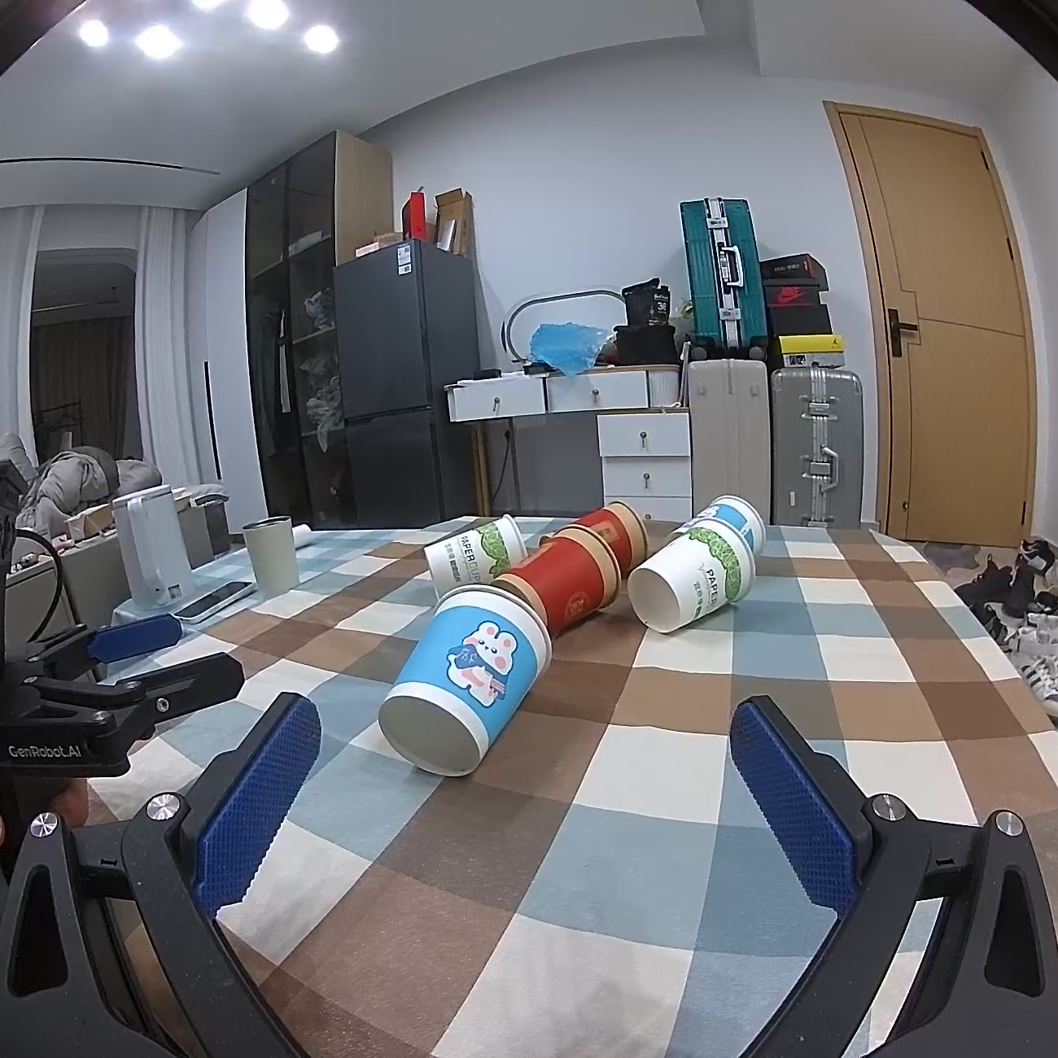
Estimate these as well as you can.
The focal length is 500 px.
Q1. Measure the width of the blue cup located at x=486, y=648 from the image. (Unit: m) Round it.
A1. 0.06

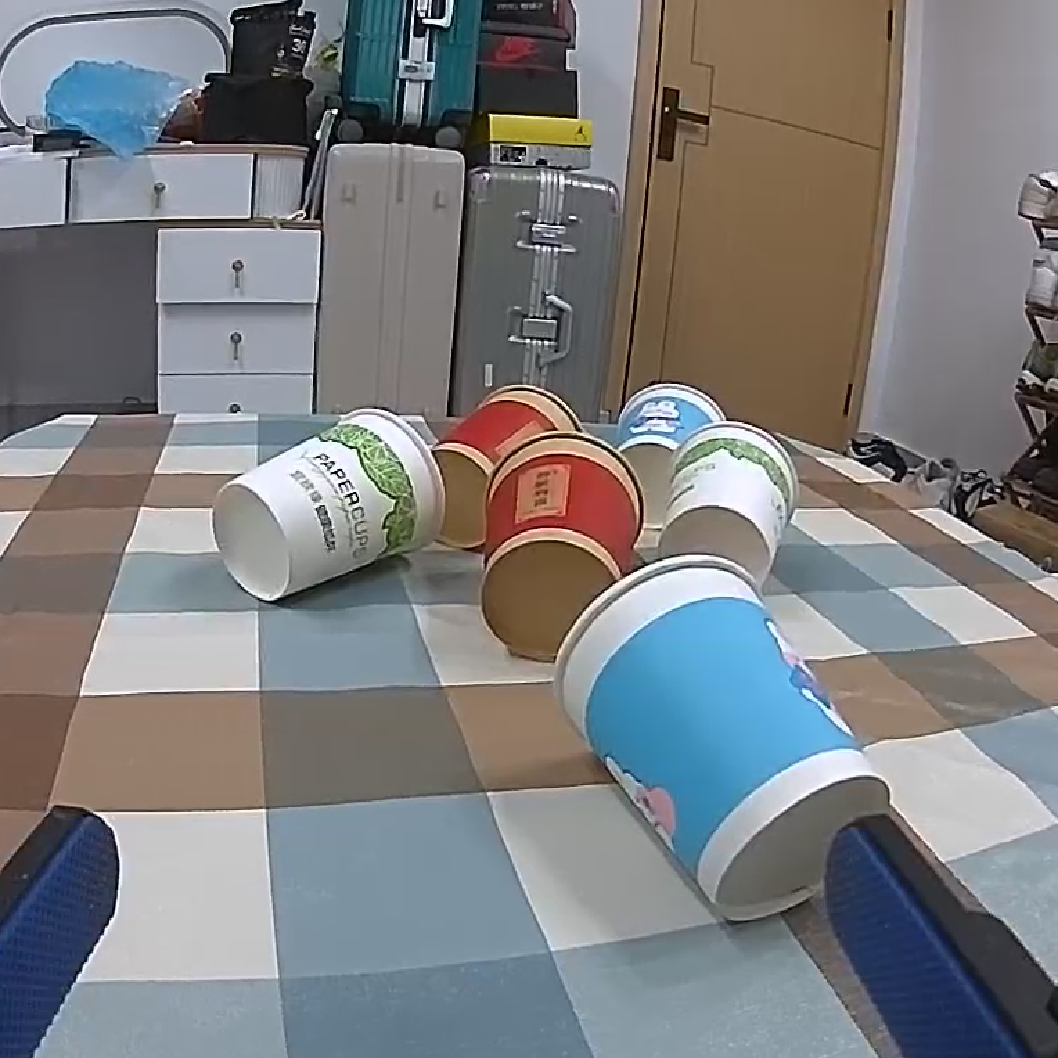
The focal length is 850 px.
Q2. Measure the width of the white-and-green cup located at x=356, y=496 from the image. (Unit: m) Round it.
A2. 0.06

